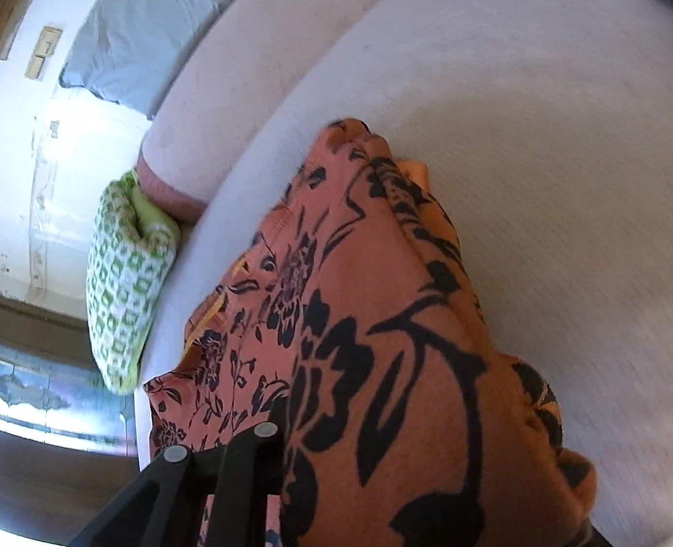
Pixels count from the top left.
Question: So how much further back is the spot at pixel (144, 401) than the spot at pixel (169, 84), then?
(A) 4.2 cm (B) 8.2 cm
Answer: (B)

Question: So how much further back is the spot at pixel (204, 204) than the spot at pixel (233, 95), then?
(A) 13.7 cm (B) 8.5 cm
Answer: (A)

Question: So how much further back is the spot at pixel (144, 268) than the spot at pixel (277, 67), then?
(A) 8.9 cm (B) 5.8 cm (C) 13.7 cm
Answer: (A)

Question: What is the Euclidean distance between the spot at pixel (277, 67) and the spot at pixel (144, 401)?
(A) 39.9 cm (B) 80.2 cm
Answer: (B)

